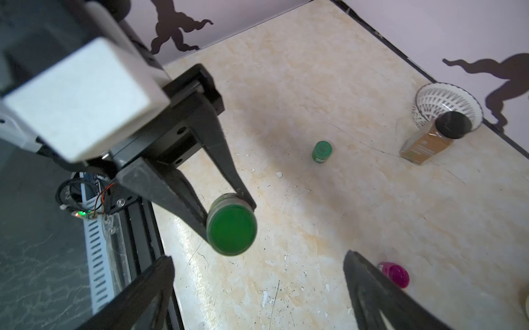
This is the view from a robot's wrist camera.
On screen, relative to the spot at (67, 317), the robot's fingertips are higher.
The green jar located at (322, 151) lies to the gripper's right.
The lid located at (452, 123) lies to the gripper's right.
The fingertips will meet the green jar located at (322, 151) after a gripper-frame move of 125 mm right, 64 mm down and 273 mm forward.
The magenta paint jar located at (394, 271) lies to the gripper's right.
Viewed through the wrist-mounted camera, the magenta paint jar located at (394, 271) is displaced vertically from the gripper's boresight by 187 mm down.
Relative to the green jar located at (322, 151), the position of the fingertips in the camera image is lower.
